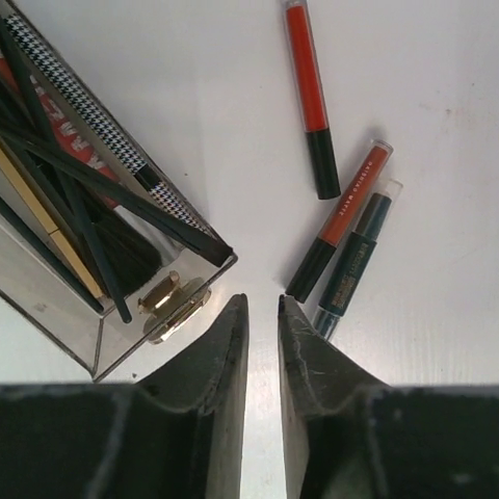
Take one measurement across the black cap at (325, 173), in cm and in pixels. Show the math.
Actual size ≈ 3.7 cm
Edges: (317, 131), (330, 197)
Apparent size = √((330 - 317)² + (197 - 131)²) = 67 px
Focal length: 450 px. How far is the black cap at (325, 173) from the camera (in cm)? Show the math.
Distance from the camera = focal length · actual size / apparent size = 450 · 3.7 / 67 = 24.9 cm
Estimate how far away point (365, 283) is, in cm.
28.2
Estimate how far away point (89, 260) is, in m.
0.219
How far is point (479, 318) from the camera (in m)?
0.312
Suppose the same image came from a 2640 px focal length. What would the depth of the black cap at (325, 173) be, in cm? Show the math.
Distance from the camera = focal length · actual size / apparent size = 2640 · 3.7 / 67 = 145.8 cm
